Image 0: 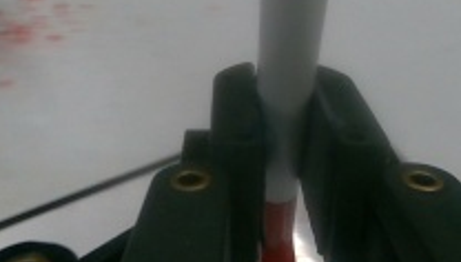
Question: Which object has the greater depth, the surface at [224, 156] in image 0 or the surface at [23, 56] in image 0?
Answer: the surface at [23, 56] in image 0

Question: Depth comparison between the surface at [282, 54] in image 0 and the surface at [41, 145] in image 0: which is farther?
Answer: the surface at [41, 145] in image 0

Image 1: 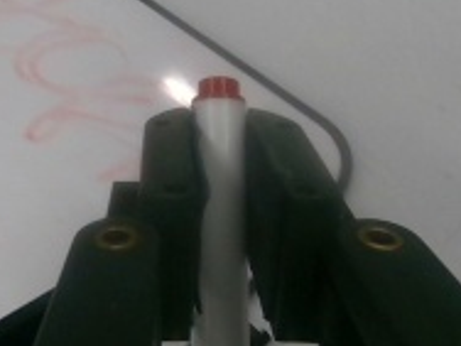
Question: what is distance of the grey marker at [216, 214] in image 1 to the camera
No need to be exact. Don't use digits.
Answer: ten centimetres

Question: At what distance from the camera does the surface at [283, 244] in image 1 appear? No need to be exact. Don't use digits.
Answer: eight centimetres

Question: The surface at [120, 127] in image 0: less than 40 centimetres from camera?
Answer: yes

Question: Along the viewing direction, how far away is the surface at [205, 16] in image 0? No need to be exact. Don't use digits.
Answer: twenty-three centimetres

